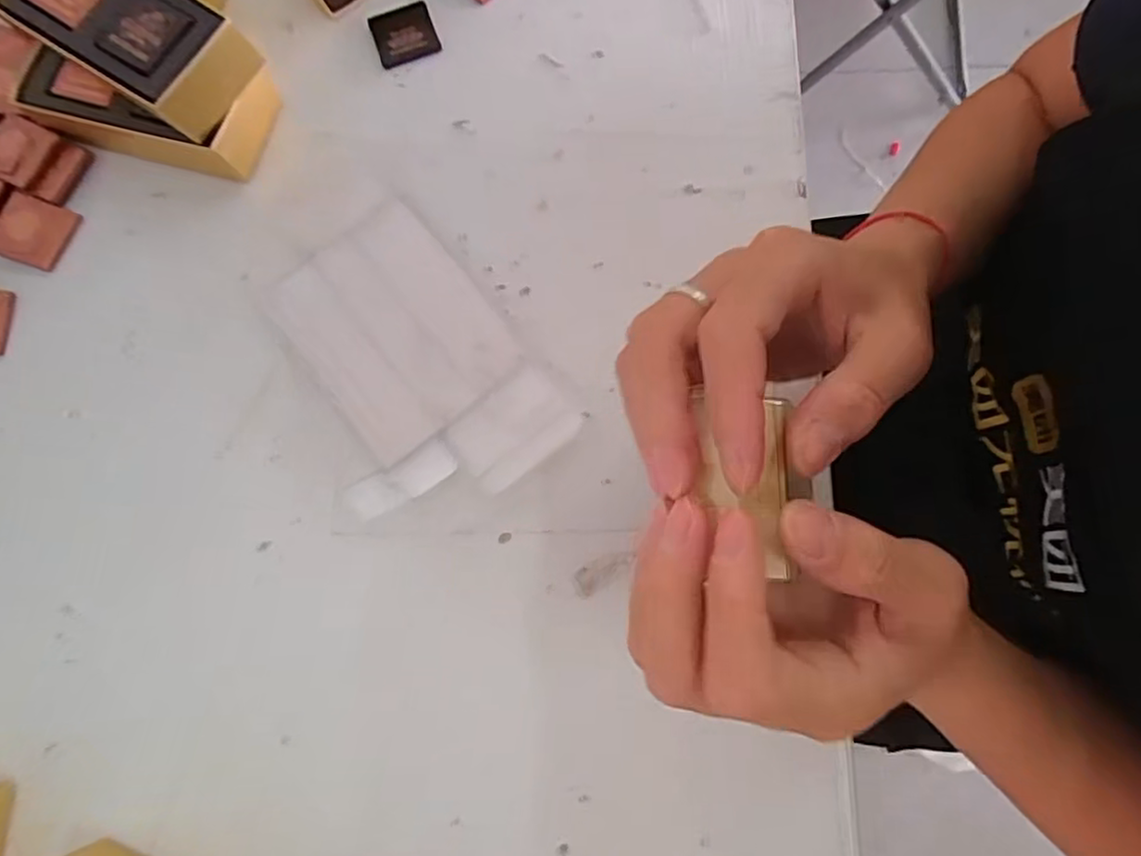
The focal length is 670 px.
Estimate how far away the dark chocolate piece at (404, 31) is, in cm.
36.8
